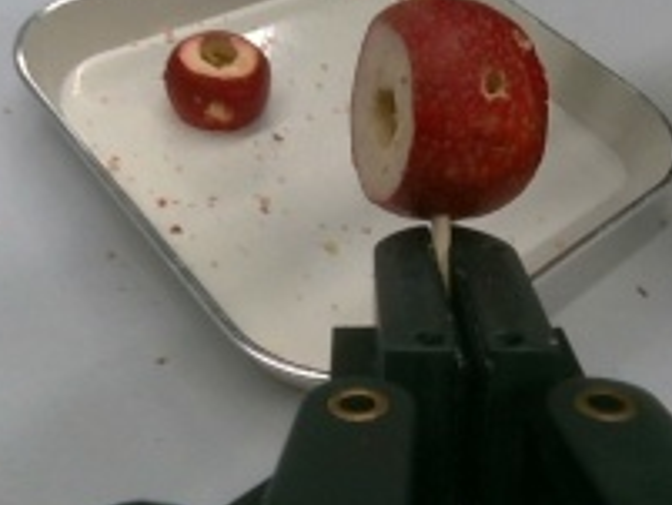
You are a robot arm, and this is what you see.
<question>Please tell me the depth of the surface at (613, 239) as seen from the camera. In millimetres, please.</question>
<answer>205 mm</answer>
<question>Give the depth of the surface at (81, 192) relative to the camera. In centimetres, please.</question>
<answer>19.2 cm</answer>
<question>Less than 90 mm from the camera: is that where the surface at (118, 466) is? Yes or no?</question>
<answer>No</answer>
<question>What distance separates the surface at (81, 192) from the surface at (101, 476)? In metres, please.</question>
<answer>0.078 m</answer>
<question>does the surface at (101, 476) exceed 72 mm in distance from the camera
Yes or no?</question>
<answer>Yes</answer>
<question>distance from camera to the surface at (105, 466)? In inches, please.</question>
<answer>5.8 in</answer>
